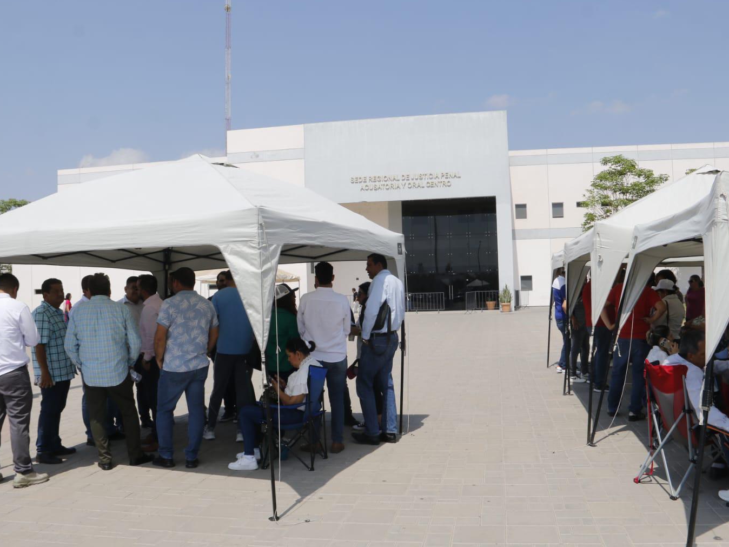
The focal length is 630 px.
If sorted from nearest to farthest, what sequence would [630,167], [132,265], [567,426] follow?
[567,426]
[132,265]
[630,167]

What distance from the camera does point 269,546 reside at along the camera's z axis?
14.0 ft

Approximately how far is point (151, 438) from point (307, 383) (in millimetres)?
2117

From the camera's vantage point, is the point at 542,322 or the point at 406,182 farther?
the point at 406,182

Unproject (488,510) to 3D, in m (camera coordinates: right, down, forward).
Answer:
(0.95, 1.81, 4.81)

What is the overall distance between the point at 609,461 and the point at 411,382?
17.6 feet

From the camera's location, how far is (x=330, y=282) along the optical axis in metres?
6.64

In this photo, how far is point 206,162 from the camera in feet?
21.4

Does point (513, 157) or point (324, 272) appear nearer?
point (324, 272)

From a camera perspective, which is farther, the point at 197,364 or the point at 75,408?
the point at 75,408

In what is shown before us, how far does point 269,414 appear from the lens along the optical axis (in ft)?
16.4

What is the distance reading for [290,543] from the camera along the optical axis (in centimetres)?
430

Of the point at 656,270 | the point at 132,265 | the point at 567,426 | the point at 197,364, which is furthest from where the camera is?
the point at 656,270

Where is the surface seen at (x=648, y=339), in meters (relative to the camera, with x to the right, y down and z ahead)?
(3.37, 0.78, 7.44)

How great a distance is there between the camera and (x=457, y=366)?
12861 millimetres

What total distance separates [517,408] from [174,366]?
475 cm

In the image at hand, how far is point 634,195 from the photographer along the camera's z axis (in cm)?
3128

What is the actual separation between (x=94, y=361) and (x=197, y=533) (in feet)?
7.24

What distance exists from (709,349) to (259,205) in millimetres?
3446

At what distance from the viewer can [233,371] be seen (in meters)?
6.43

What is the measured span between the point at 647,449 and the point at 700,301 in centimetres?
498

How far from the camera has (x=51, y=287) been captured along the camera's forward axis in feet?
21.2

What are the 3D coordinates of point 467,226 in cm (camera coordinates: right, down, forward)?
(598, -270, 3656)
